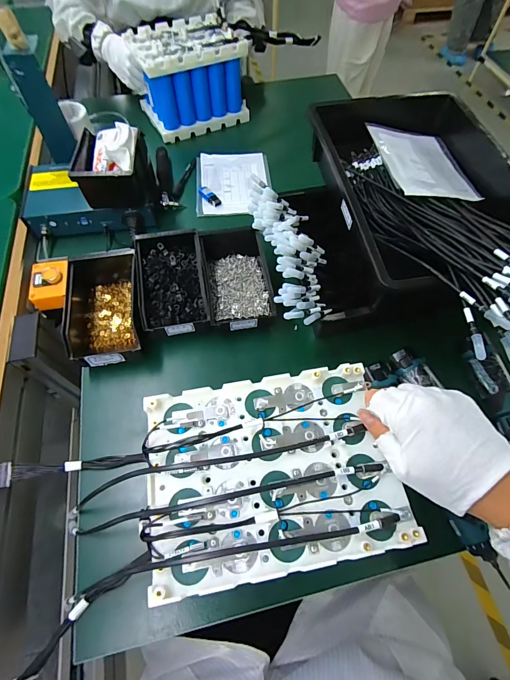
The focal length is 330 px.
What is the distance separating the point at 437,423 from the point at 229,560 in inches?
8.30

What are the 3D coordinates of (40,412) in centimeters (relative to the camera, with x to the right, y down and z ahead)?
(-34.9, 12.0, 53.9)

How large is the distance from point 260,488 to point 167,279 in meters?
0.36

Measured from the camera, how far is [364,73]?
1.83 meters

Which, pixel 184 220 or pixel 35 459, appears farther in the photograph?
pixel 184 220

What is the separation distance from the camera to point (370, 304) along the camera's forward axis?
480 millimetres

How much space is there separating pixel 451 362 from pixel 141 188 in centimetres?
63.1

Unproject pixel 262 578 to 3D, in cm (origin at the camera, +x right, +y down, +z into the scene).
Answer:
(0.6, 19.5, 26.1)

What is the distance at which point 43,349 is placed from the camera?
51.9cm

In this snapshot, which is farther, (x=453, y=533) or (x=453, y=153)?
(x=453, y=153)

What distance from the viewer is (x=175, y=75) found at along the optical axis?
2.414 ft

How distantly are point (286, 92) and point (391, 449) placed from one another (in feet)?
3.94

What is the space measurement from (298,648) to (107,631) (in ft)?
0.75

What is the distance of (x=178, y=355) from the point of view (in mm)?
529

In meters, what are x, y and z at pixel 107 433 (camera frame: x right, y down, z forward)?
(-0.214, 0.137, 0.476)

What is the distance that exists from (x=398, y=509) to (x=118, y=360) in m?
0.42

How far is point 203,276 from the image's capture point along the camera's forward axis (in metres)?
0.52

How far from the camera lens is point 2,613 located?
1.262 feet

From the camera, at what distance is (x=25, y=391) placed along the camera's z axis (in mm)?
515

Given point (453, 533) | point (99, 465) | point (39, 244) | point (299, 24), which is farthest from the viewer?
point (299, 24)

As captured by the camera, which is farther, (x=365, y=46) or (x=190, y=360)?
(x=365, y=46)

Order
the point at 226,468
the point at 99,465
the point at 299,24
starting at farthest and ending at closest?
1. the point at 299,24
2. the point at 99,465
3. the point at 226,468

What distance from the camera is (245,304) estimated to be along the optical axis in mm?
532
